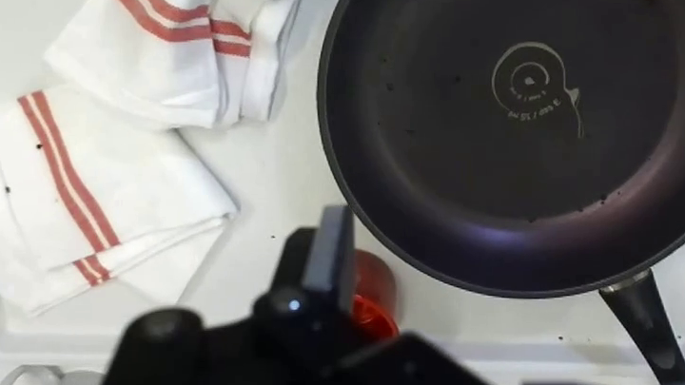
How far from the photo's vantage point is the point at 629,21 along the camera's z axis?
486 mm

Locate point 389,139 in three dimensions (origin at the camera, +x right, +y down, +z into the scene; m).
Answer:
(0.037, -0.042, 0.547)

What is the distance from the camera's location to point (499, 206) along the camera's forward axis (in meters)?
0.561

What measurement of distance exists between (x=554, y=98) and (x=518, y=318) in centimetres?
20.3

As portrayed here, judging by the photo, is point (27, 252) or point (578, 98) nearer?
point (578, 98)

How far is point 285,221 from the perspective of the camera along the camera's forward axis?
592mm

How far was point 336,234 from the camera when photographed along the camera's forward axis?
0.468 feet

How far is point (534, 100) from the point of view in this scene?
0.521 meters

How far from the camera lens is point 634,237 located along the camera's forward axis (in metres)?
0.523

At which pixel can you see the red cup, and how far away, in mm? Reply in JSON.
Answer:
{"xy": [375, 279], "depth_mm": 557}

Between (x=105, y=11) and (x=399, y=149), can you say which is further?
(x=399, y=149)

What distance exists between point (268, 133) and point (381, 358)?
1.559ft

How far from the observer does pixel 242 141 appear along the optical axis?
56.8cm

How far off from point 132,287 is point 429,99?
0.310 m

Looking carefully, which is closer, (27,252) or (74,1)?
(74,1)

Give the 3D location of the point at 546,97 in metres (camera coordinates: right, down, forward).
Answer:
(0.156, -0.073, 0.519)

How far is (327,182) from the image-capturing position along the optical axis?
575 millimetres

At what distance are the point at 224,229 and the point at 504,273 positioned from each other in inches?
9.12
